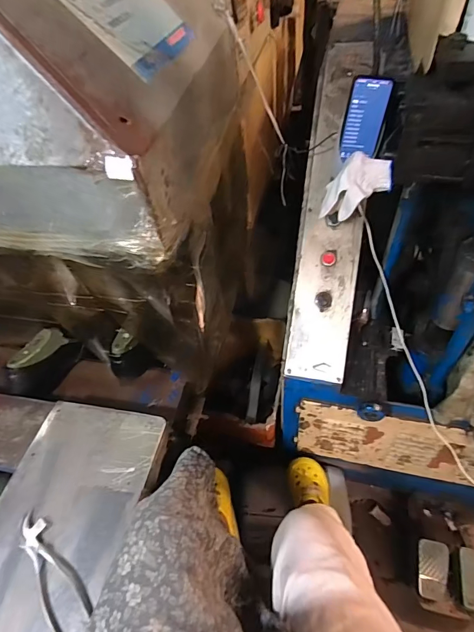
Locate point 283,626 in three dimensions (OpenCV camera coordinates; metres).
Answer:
(0.065, 0.429, 0.535)

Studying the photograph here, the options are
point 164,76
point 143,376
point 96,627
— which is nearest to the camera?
point 96,627

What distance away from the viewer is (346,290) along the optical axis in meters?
0.845

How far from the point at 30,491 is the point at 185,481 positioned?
24.9 cm

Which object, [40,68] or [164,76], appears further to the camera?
[164,76]

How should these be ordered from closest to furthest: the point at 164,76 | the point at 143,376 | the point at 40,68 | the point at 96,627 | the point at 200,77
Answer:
the point at 40,68 < the point at 96,627 < the point at 164,76 < the point at 200,77 < the point at 143,376

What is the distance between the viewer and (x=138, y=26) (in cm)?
52.9

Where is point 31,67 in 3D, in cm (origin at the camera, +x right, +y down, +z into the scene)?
(-21.6, -26.1, 40.7)

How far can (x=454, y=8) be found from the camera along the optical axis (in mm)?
522

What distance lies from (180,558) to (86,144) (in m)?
0.513

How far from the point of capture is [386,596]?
1124mm

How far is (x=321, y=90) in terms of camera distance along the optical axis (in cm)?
86.2

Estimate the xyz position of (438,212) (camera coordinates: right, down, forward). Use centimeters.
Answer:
(48.1, -24.7, 92.5)

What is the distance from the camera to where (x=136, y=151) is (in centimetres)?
44.6

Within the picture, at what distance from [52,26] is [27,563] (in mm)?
671

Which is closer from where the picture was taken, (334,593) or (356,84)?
(334,593)

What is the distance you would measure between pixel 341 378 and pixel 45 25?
756 millimetres

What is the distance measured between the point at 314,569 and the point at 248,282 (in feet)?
2.280

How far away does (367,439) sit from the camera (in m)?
0.983

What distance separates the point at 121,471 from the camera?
631 mm

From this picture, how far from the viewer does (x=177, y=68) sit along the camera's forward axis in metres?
0.556

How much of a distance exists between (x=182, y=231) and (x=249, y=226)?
54.9 cm

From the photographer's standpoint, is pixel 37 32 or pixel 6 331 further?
pixel 6 331
